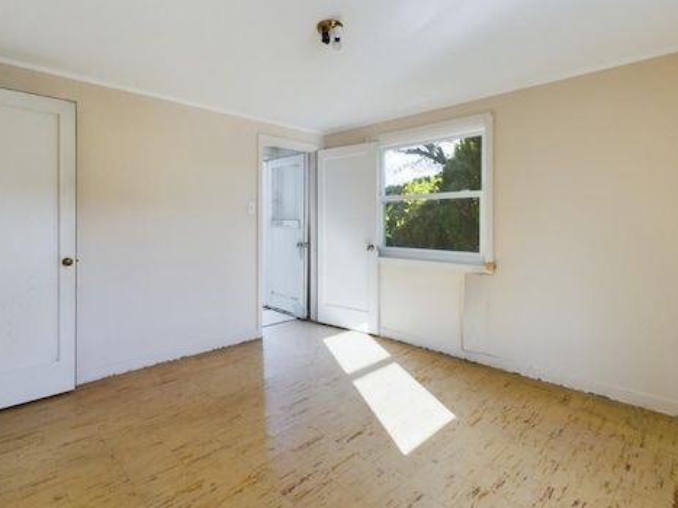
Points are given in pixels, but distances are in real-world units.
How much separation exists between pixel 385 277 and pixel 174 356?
84.7 inches

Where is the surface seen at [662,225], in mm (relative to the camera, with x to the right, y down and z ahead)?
(2062, -195, 2543)

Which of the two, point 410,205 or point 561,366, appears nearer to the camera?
point 561,366

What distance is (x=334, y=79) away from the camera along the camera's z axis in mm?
2795

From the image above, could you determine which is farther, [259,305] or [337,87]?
[259,305]

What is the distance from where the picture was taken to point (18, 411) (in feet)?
7.99

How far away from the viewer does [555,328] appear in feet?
9.86

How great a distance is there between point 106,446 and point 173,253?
1607mm

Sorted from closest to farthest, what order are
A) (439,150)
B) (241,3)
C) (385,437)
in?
(241,3) → (385,437) → (439,150)

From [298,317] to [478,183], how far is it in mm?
2682

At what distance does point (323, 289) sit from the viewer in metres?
4.54

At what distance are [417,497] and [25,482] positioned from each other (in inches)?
73.5

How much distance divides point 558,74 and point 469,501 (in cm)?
283

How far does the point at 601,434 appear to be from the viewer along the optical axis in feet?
7.79

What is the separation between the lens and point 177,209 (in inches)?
129

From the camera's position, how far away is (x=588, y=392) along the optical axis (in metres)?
2.89

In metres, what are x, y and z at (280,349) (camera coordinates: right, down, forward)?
(-0.58, 0.91, 3.70)

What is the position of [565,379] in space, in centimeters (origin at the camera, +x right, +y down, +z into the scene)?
(167, 92, 299)

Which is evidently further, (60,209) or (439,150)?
(439,150)

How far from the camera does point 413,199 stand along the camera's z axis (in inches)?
149

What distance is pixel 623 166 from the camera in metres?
2.64

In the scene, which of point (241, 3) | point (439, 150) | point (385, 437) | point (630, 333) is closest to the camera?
point (241, 3)

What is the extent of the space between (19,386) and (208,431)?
1.39 metres
